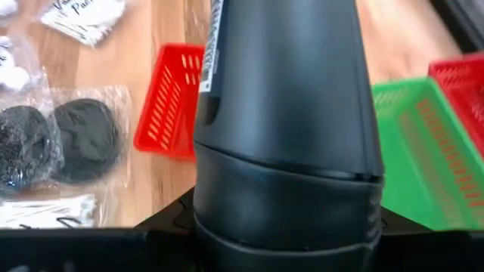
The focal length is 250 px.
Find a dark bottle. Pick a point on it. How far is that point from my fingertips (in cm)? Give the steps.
Where the fingertips would meet: at (266, 179), depth ≈ 10.9 cm
Dark bottle: at (290, 178), depth ≈ 5.3 cm
Forward = object depth - fingertip depth = 5.3 - 10.9 = -5.6 cm
Right of the fingertips ≈ 0.0 cm
Down from the fingertips ≈ -1.0 cm
Total distance = √(forward² + right² + down²) = √((-5.6)² + 0.0² + (-1.0)²) = 5.7 cm
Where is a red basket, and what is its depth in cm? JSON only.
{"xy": [163, 136], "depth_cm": 23.9}
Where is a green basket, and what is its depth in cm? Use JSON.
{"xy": [432, 161], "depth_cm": 24.2}
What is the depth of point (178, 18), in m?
0.329
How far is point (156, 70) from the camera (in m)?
0.226
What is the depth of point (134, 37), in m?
0.314
